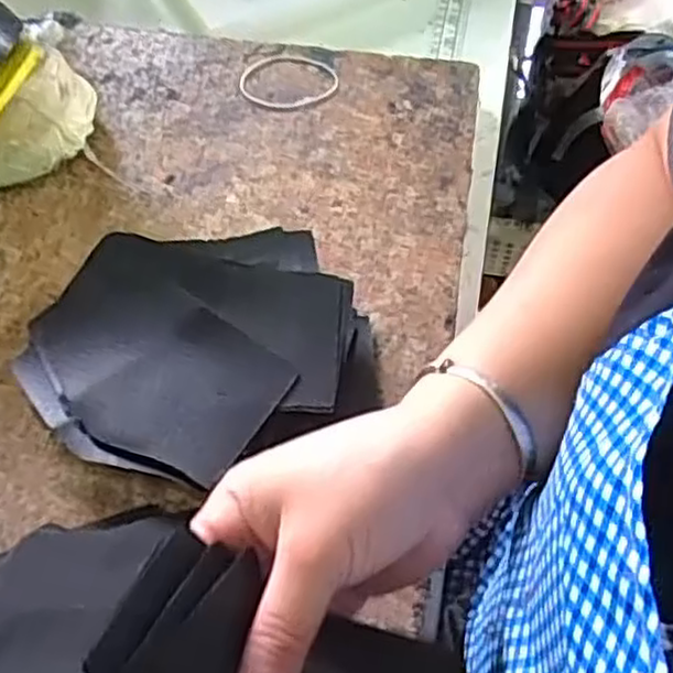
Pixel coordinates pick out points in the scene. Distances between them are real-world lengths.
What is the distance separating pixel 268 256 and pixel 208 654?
22.0 cm

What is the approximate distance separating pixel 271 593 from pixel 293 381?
13.5 centimetres

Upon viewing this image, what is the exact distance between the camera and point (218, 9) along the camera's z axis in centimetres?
55.9

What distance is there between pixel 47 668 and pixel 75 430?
100mm

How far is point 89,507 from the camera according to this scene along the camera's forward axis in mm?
388

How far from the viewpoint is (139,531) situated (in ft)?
1.190

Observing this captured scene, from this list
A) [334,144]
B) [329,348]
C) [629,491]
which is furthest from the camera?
[334,144]

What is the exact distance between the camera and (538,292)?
322mm

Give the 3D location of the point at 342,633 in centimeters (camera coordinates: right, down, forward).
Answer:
(0.4, 11.0, 30.2)

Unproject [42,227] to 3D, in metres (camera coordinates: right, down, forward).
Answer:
(-0.163, -0.063, 0.466)

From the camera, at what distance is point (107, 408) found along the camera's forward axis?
381mm

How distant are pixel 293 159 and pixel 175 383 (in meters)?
0.171

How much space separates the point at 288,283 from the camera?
1.334 feet

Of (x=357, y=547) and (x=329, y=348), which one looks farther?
(x=329, y=348)

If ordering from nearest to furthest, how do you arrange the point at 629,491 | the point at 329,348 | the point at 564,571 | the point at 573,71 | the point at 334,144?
the point at 629,491 → the point at 564,571 → the point at 329,348 → the point at 334,144 → the point at 573,71

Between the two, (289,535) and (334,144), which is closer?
(289,535)

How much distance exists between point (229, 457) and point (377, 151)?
219mm

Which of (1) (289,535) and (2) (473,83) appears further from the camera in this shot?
(2) (473,83)

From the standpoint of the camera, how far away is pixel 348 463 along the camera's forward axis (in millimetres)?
276

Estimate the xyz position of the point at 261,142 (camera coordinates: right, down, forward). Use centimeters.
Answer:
(-4.3, -12.1, 49.4)

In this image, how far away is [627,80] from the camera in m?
0.817

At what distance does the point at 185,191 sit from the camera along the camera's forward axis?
47.6 cm

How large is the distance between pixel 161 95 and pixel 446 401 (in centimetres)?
32.1
